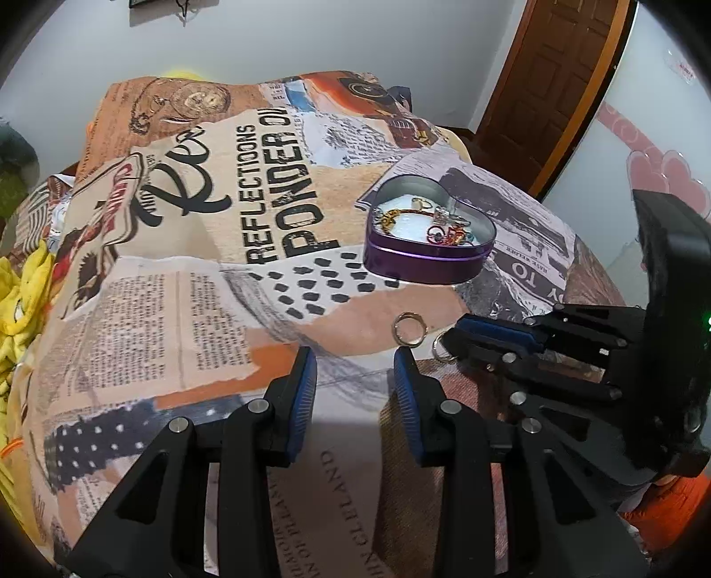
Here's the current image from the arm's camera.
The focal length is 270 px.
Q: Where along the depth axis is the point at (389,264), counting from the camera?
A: That's 18.1 cm.
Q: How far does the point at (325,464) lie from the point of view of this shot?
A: I'd estimate 9.4 cm.
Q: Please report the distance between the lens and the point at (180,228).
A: Close to 17.7 cm.
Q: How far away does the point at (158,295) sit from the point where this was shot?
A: Somewhere near 12.2 cm.
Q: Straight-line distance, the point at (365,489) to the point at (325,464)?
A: About 2.0 cm apart.
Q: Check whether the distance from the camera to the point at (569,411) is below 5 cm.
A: nope
